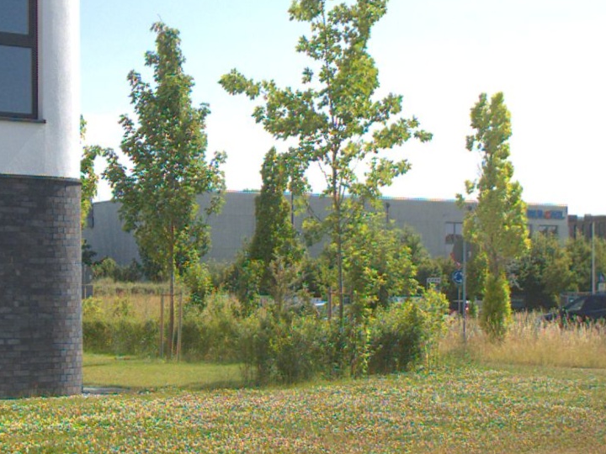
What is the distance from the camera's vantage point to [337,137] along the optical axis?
2220 cm

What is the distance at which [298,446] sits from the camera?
11.7 metres

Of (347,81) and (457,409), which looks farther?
(347,81)

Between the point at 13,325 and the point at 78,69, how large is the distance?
359cm

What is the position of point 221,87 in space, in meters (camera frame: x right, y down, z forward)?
(-1.35, -2.20, 22.68)

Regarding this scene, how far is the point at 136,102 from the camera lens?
1110 inches

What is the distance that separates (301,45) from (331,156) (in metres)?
1.79

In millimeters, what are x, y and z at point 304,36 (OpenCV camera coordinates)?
(6, -2910, 22176)

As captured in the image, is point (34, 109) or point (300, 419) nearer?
point (300, 419)

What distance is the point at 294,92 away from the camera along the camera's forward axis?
22.2 m

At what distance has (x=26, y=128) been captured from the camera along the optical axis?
18.1m

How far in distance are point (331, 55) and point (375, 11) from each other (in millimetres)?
960

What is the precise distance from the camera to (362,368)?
66.7 feet

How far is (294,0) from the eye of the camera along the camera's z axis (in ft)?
74.7

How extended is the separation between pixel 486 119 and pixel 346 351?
13.2 m

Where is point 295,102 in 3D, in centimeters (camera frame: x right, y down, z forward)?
(-12, -192, 2216)

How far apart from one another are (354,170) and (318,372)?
4.06 m

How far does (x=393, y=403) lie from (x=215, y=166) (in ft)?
43.7

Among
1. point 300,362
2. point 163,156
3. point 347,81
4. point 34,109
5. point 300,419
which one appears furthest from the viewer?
point 163,156

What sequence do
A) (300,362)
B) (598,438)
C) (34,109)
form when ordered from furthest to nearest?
(300,362) > (34,109) > (598,438)

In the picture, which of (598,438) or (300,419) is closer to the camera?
(598,438)

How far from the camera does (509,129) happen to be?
1307 inches

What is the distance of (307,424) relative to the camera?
13.6m
